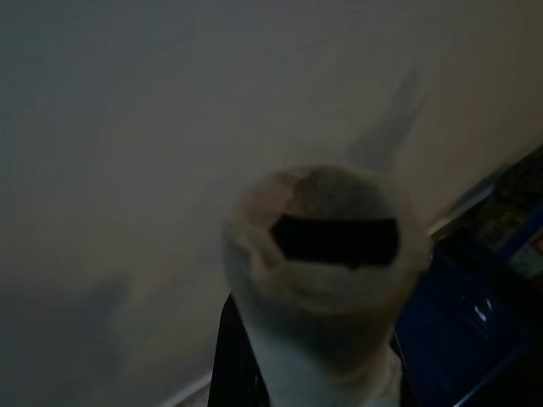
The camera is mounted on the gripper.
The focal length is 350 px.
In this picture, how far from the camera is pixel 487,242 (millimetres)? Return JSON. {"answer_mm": 877}
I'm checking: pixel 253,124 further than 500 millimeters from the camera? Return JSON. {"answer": false}
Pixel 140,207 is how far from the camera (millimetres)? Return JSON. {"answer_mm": 272}
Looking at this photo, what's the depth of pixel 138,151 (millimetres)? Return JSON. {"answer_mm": 241}
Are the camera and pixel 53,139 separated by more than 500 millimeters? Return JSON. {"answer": false}
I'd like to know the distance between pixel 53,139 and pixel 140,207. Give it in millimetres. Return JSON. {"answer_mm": 85}
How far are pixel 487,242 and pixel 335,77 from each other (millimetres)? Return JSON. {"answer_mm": 771}
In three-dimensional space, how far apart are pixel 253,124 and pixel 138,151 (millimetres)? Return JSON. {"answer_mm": 97}
